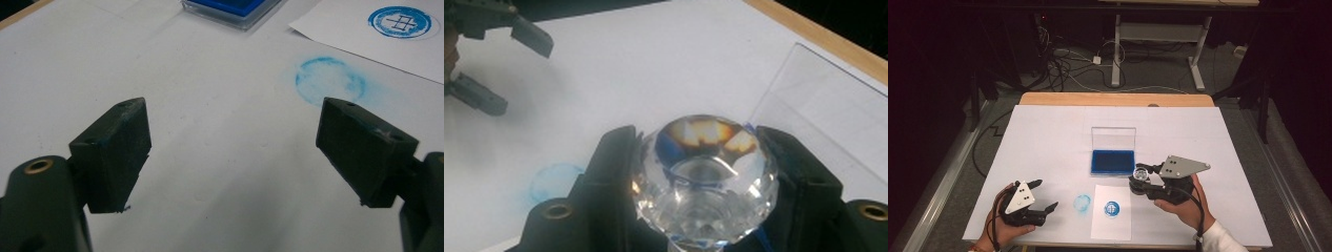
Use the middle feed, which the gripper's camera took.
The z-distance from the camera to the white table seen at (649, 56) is 438 millimetres.
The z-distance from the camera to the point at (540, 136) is 318 millimetres.
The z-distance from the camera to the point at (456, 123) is 325 millimetres.
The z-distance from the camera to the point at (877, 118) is 247 millimetres.
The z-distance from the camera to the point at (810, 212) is 75 millimetres.
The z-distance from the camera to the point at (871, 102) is 247 millimetres.
